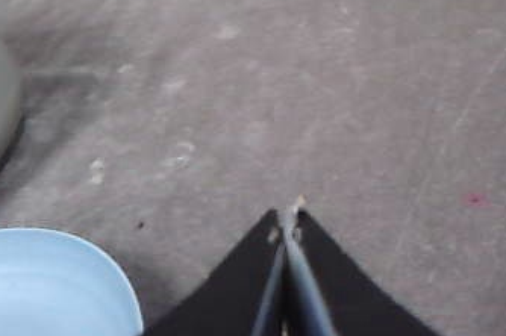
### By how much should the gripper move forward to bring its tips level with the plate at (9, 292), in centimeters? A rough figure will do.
14

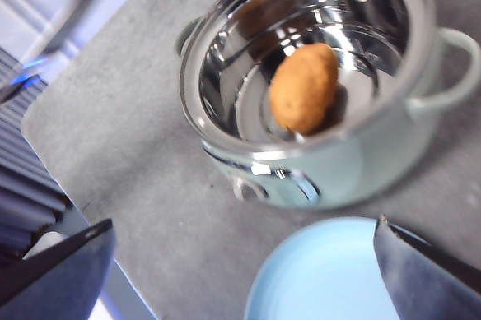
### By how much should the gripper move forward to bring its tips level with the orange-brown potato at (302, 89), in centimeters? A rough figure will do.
24

